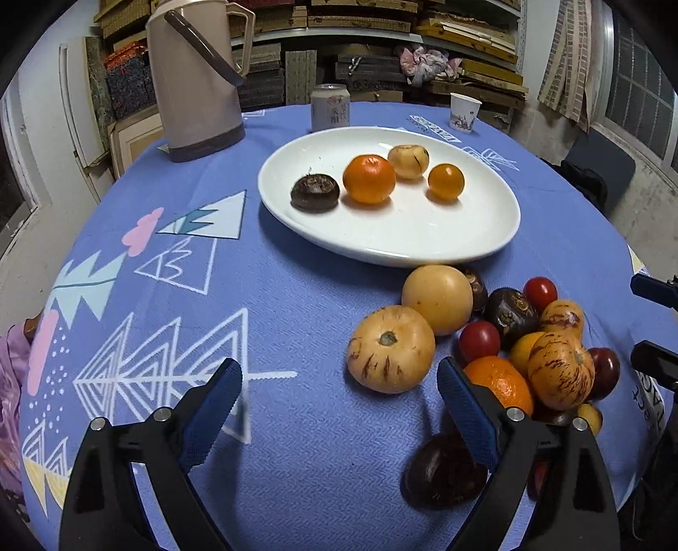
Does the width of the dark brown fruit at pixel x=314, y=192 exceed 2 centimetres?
yes
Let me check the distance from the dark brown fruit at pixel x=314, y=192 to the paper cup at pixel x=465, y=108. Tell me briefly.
Around 46.3 centimetres, point to point.
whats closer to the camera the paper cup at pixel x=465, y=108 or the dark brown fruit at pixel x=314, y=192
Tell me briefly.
The dark brown fruit, by the look of it.
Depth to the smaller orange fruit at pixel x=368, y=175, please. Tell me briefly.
Roughly 20.4 centimetres from the viewpoint.
